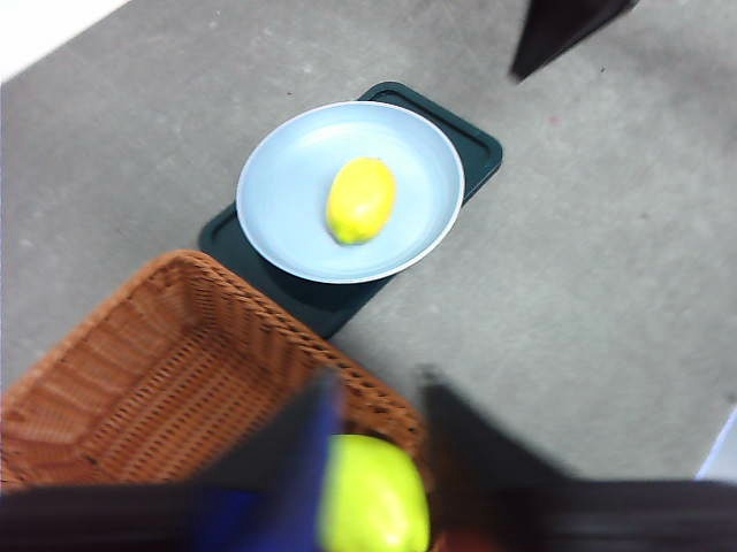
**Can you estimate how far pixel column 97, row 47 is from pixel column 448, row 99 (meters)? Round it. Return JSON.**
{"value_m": 0.43}

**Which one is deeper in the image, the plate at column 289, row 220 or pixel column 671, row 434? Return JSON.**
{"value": "plate at column 289, row 220"}

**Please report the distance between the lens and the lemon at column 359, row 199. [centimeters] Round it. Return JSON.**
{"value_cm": 43}

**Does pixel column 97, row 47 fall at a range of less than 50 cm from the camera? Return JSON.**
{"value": false}

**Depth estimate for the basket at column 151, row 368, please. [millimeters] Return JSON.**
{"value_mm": 416}

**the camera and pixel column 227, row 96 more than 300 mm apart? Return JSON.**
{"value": true}

